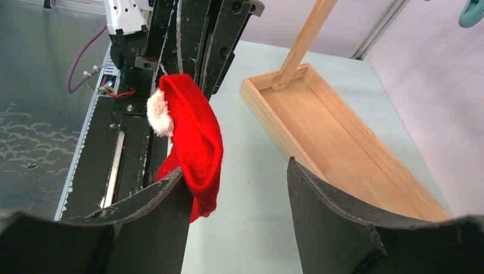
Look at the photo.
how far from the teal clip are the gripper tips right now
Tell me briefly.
About 0.262 meters straight-line.
